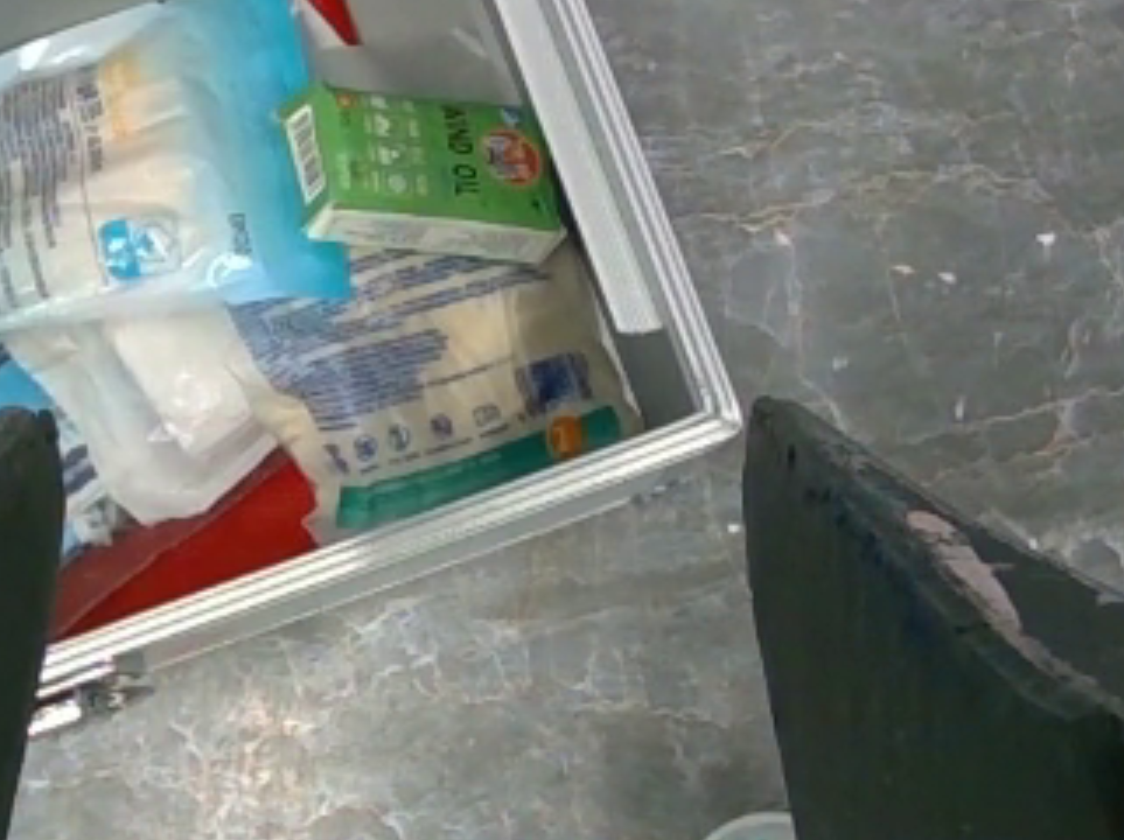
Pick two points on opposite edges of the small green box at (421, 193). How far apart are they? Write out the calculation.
Actual span ≈ 3.6 cm
Endpoints: (416, 253), (431, 99)
Span in the image = √((431 - 416)² + (253 - 99)²) = 155 px
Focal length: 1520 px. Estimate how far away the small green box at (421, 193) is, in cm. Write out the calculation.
Distance = focal length × actual span / span in the image = 1520 × 3.6 / 155 = 35.3 cm
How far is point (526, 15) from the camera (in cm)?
27.7
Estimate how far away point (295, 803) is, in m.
0.356
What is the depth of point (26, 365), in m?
0.357
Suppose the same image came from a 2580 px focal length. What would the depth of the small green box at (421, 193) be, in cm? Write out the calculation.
Distance = focal length × actual span / span in the image = 2580 × 3.6 / 155 = 59.9 cm
